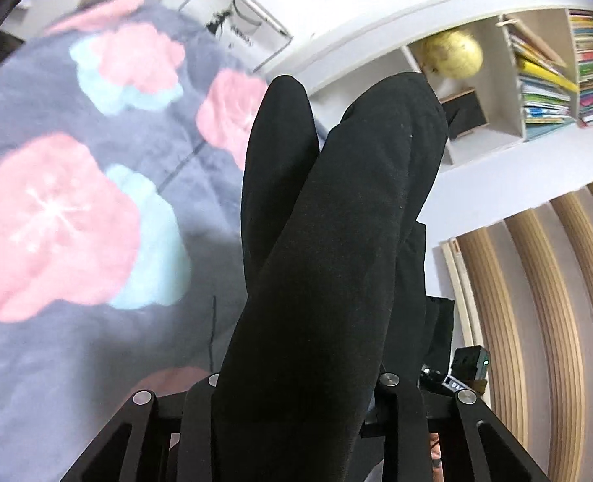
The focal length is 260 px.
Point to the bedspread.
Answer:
(60, 226)

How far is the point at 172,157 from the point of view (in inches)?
13.80

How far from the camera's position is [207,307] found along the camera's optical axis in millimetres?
307

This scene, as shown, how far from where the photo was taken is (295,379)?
0.064 metres

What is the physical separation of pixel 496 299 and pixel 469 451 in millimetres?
765

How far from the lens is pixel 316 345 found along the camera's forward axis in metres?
0.070

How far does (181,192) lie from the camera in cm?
34.2

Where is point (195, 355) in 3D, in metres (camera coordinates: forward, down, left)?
(0.268, 0.133, 0.121)

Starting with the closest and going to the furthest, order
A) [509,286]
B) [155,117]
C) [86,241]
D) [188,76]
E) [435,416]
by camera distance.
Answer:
[435,416]
[86,241]
[155,117]
[188,76]
[509,286]

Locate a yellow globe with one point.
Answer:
[452,55]

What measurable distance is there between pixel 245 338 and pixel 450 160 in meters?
1.089

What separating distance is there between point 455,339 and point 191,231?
0.750 m

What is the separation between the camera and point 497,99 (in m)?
0.696

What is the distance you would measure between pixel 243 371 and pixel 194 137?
435mm

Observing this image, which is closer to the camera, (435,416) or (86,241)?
(435,416)

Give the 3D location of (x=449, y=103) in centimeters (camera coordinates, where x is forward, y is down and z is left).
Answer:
(74.6, -53.2, -56.2)

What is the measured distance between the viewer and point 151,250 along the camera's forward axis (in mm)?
279

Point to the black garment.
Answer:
[333, 248]

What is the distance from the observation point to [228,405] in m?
0.062

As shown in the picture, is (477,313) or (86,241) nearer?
(86,241)
